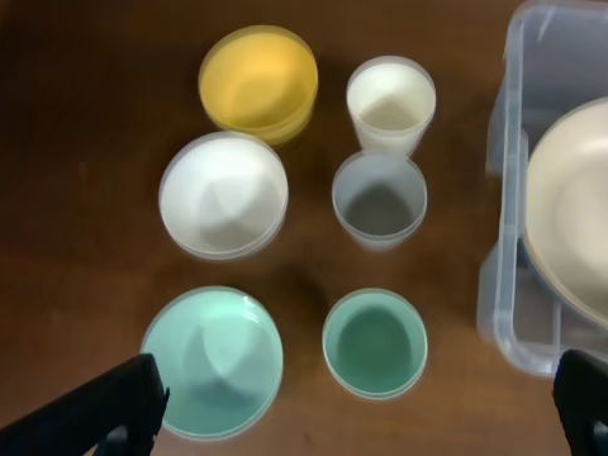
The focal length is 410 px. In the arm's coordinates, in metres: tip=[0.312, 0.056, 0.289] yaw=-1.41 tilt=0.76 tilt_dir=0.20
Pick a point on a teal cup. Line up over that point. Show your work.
Teal cup: at (375, 335)
Spot straight below the gripper: (373, 361)
Error right in the picture ≈ 0.002 m
Error up in the picture ≈ 0.022 m
Picture right, in the arm's axes = (cos(yaw), sin(yaw)) = (cos(-1.41), sin(-1.41)) = (0.160, -0.987)
Picture up, in the arm's axes = (-sin(yaw), cos(yaw)) = (0.987, 0.160)
Move = error right · picture right + error up · picture up = 0.002 · (0.160, -0.987) + 0.022 · (0.987, 0.160) = (0.022, 0.002) m
New position = tip + move = (0.312, 0.056) + (0.022, 0.002) = (0.334, 0.058) m
Length of the move = √(0.022² + 0.002²) = 0.022 m
Already lined up (within 0.02 m)? 0.022 ≥ 0.02, so no
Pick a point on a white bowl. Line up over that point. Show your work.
White bowl: at (223, 188)
Spot straight below the gripper: (373, 361)
Error right in the picture ≈ -0.155 m
Error up in the picture ≈ 0.169 m
Picture right, in the arm's axes = (cos(yaw), sin(yaw)) = (cos(-1.41), sin(-1.41)) = (0.160, -0.987)
Picture up, in the arm's axes = (-sin(yaw), cos(yaw)) = (0.987, 0.160)
Move = error right · picture right + error up · picture up = -0.155 · (0.160, -0.987) + 0.169 · (0.987, 0.160) = (0.142, 0.180) m
New position = tip + move = (0.312, 0.056) + (0.142, 0.180) = (0.454, 0.236) m
Length of the move = √(0.142² + 0.180²) = 0.229 m
Already lined up (within 0.02 m)? 0.229 ≥ 0.02, so no
